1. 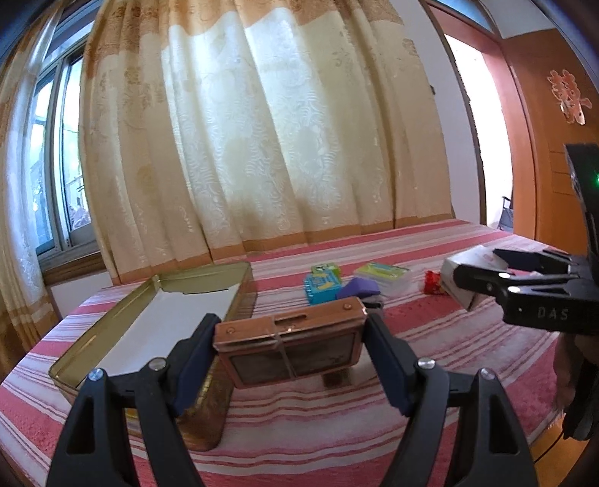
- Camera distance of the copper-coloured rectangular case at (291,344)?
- Close to 10 centimetres.
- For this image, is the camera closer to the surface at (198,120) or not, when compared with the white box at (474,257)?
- No
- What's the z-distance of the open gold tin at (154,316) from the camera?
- I'd say 30 centimetres.
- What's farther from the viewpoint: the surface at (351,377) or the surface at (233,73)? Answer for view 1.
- the surface at (233,73)
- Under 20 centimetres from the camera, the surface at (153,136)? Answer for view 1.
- No
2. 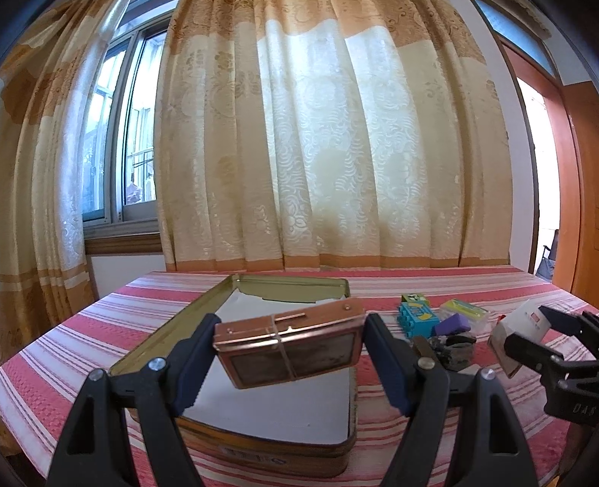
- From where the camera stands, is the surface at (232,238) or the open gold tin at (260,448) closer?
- It looks like the open gold tin at (260,448) is nearer.
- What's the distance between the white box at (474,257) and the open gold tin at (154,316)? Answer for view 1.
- 42 centimetres or so.
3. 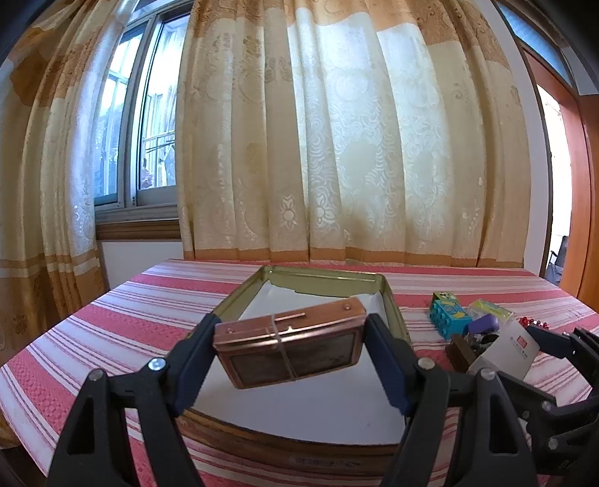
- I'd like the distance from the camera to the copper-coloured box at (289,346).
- The camera is 10 centimetres from the copper-coloured box at (289,346).
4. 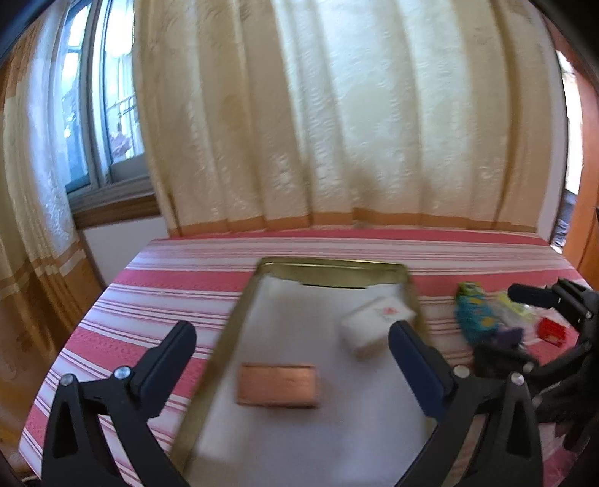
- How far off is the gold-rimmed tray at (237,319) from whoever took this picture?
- Maybe 24 centimetres.
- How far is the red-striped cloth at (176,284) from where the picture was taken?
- I'd estimate 35 centimetres.
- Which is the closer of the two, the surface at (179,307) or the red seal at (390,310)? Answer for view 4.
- The closer one is the red seal at (390,310).
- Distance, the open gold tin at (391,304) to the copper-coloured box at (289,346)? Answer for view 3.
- Approximately 20 centimetres.
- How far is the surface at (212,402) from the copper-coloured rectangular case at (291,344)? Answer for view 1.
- ~10 centimetres
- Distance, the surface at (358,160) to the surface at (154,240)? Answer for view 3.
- approx 64 centimetres
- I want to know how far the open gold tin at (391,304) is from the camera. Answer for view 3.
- 26 centimetres or so.
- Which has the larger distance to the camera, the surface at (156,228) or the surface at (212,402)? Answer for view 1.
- Probably the surface at (156,228).
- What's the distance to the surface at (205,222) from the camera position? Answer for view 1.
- That's 54 centimetres.
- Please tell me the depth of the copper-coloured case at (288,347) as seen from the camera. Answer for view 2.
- Depth: 10 centimetres.
